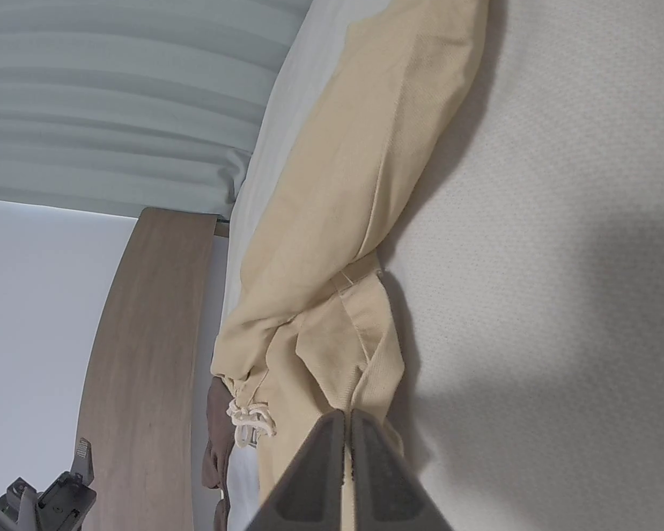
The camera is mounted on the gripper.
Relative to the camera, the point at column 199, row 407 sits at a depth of 831 mm.
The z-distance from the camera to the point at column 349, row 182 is 104 mm.
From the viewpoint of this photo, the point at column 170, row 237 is 1191 mm away.
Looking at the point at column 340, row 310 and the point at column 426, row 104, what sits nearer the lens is the point at column 426, row 104.
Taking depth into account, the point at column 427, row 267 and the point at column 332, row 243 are 41 mm apart.
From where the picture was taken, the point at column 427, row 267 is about 107 mm away.
